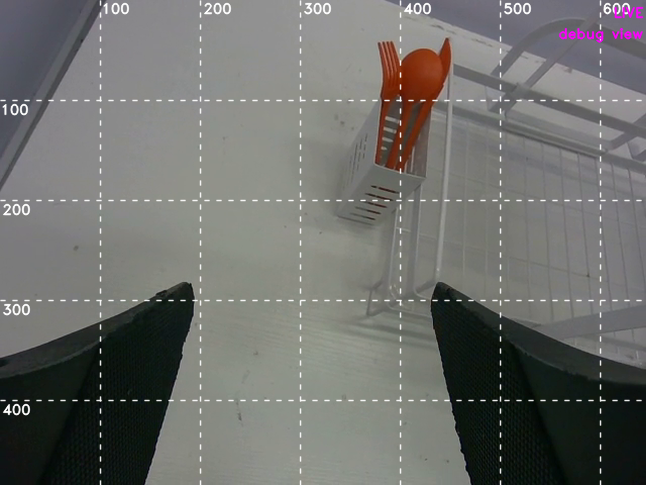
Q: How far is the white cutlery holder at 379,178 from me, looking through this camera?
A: 34.5 cm
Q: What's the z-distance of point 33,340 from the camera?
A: 32.7 cm
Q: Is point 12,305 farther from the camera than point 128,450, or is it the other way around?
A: point 12,305
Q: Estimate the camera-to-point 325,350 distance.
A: 38.2 cm
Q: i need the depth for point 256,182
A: 42.5 cm
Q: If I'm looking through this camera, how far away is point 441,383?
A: 39.8 cm
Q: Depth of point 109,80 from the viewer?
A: 42.5 cm
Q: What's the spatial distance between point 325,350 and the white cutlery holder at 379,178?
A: 17.1 cm
